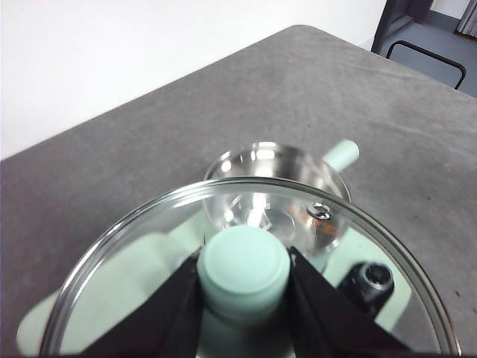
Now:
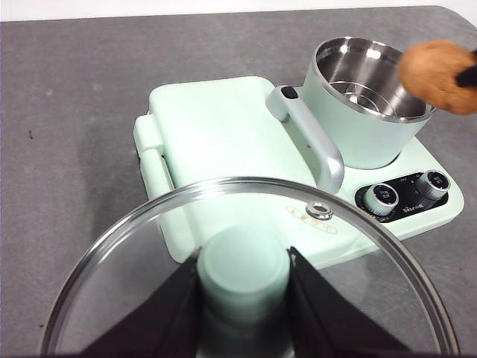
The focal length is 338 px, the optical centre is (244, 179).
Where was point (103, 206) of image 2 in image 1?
out of view
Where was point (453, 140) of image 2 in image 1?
[365, 181]
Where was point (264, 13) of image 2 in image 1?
[128, 103]
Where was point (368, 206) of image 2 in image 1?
hidden
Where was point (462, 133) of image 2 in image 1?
[370, 169]
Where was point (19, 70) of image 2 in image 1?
out of view
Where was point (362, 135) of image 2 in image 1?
hidden
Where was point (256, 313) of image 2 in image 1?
moved
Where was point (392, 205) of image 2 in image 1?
hidden
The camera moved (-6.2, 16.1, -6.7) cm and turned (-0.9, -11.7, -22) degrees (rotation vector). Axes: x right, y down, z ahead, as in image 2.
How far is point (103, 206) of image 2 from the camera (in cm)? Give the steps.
Match in image 1: out of view, so can't triangulate
Estimated depth: about 39.2 cm
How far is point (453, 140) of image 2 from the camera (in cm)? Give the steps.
Match in image 1: (365, 181)
Lens distortion: small
Without the rotation = (365, 181) rotated by (0.9, 11.7, 22) degrees = (438, 239)
Parallax in y = 239 - 140 = 99 px
Pixels from centre = 239 - 179 = 60 px
Depth = (focal length * move down - pixels from centre * move ahead) / parallax = (338 * 16.1 - 60 * (-6.7)) / 99 = (5441.8 - (-402)) / 99 = 5843.8 / 99 = 59.0 cm
